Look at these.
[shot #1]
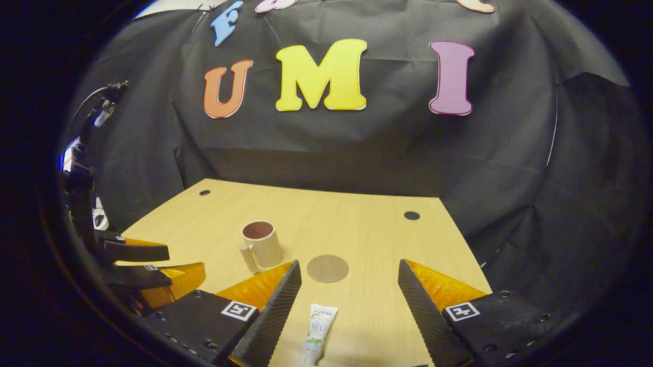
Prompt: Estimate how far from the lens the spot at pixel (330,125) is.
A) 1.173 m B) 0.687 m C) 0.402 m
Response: B

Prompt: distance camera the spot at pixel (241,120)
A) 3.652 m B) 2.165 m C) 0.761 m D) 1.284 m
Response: C

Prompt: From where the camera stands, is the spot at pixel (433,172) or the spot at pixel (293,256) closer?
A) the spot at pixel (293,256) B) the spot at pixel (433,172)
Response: A

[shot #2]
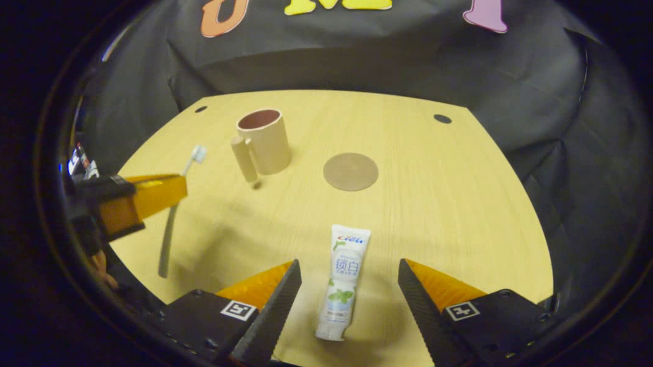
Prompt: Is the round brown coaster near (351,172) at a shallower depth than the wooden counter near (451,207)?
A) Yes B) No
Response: B

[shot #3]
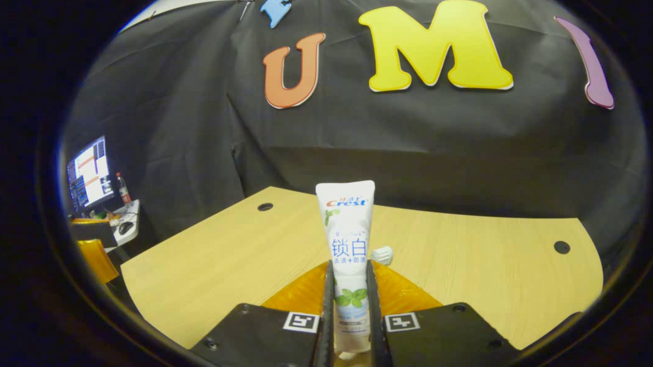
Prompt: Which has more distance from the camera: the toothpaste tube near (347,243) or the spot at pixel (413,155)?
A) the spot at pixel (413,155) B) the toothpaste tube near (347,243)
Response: A

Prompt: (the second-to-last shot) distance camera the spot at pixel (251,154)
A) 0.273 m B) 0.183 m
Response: A

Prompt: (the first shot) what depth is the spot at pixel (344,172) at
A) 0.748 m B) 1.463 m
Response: A

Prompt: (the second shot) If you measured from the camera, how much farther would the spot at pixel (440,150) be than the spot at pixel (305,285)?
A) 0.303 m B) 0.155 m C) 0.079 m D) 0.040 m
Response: B

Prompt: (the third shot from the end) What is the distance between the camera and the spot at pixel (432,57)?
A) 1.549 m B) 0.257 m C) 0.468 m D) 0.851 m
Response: C

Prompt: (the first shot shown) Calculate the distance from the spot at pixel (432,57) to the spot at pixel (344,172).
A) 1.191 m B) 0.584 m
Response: B

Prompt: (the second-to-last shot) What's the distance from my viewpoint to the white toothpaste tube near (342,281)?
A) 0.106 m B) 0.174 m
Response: B

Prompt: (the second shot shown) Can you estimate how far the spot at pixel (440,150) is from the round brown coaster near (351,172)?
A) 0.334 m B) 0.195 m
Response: B

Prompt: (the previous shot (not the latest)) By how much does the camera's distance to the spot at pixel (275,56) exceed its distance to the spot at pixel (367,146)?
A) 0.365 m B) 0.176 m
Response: B

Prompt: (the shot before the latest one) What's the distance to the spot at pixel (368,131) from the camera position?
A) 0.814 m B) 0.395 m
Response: B

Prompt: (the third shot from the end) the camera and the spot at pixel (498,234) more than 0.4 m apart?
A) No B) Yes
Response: B

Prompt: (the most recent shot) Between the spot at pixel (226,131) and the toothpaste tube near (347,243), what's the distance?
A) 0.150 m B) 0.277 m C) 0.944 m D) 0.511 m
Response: C

